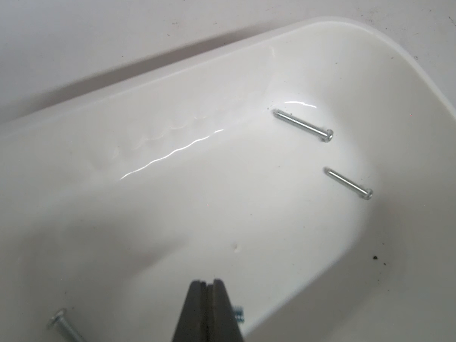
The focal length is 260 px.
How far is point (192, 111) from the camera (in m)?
0.16
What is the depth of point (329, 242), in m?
0.17
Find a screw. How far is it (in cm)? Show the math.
Pixel: (324, 133)
Opposite edges: (274, 115), (331, 137)
Size in pixels = sqrt((331 - 274)^2 + (137 - 115)^2) = 61 px
Real size: about 4.5 cm
Depth = focal length * real size / size in pixels = 260 * 4.5 / 61 = 19.2 cm
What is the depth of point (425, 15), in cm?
27.5
